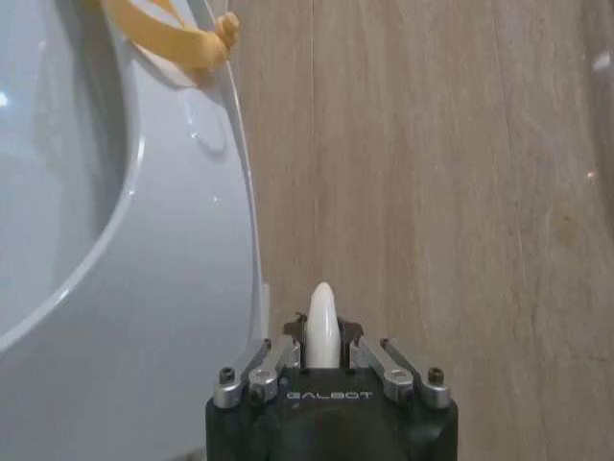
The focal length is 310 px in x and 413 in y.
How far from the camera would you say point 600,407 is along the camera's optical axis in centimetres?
30.7

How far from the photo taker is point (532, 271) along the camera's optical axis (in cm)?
35.2

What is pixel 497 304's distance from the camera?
365 mm

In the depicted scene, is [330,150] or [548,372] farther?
[330,150]

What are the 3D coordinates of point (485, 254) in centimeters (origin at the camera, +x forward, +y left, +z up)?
(37.9, -21.6, -1.6)

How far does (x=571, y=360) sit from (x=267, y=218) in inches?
17.73

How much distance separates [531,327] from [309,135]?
1.266 feet

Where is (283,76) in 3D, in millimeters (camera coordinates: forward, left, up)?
(609, 50, 234)

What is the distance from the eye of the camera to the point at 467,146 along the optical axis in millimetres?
409

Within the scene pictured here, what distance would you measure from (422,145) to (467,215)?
0.098 meters

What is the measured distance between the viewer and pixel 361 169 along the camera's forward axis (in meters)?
0.489

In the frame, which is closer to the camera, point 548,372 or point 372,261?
point 548,372

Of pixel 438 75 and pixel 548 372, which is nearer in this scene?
pixel 548 372

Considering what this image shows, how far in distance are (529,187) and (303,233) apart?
1.044 ft

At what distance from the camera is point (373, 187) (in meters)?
0.472

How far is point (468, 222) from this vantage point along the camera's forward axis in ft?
1.296

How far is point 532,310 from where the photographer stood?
1.137 feet

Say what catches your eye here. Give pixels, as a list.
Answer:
- toilet brush (322, 326)
